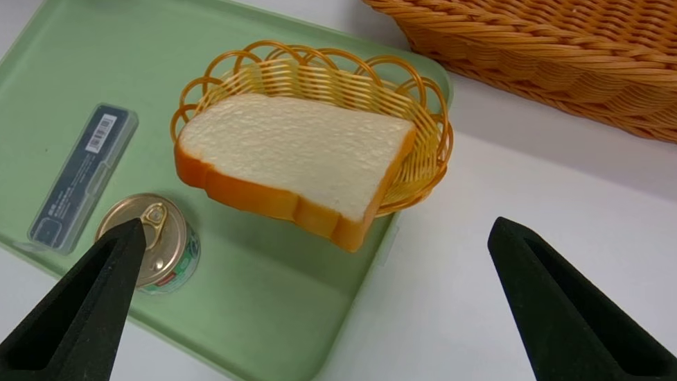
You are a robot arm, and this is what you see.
Mirror this picture across its vertical midline: is the case @ [82, 175] now right or left of centre? right
Which direction, right or left, would you tug the case @ [82, 175] to get it nearer the middle of the image? right
